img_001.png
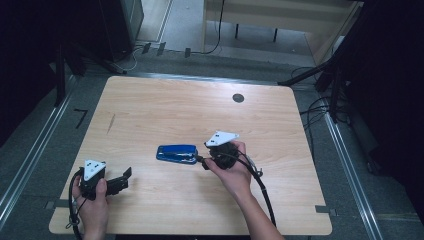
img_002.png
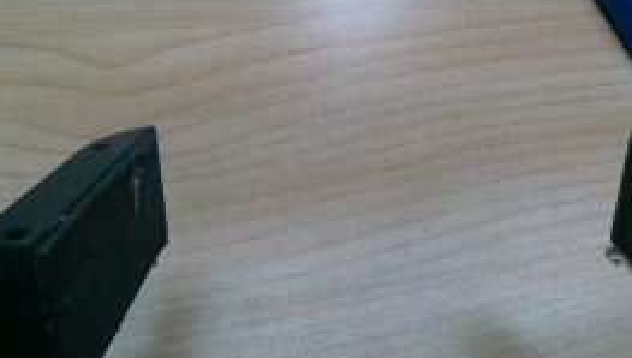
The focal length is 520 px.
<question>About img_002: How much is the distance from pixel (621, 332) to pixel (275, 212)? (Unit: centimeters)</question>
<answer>Straight-line distance, pixel (621, 332) to pixel (275, 212): 8.3 cm.</answer>
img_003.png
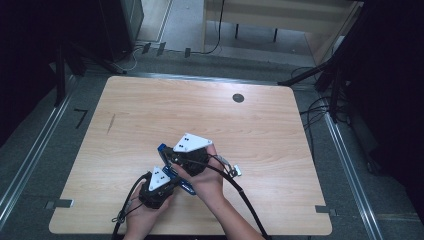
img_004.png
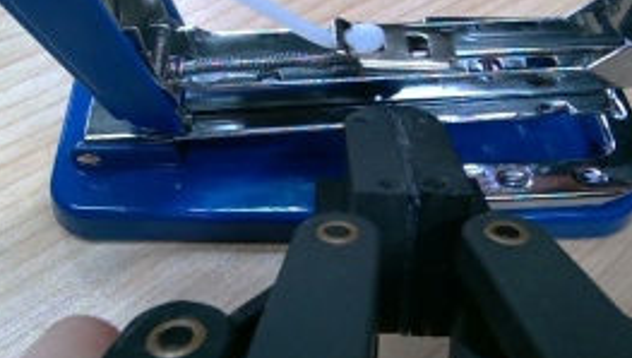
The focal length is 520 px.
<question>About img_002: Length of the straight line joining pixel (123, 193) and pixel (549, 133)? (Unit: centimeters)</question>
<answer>The actual distance between pixel (123, 193) and pixel (549, 133) is close to 11.6 cm.</answer>
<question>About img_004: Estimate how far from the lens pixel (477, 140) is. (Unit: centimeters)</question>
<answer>Seen from the camera, pixel (477, 140) lies at a depth of 11.5 cm.</answer>
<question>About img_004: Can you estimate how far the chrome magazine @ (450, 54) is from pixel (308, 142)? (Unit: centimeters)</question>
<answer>Measured in 3D, the distance from pixel (308, 142) to the chrome magazine @ (450, 54) is 3.5 cm.</answer>
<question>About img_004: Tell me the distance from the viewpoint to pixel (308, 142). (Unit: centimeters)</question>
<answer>In camera coordinates, pixel (308, 142) has a depth of 11.1 cm.</answer>
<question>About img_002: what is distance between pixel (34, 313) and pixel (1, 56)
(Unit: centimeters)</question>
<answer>As the crow flies, pixel (34, 313) to pixel (1, 56) is 11.1 cm.</answer>
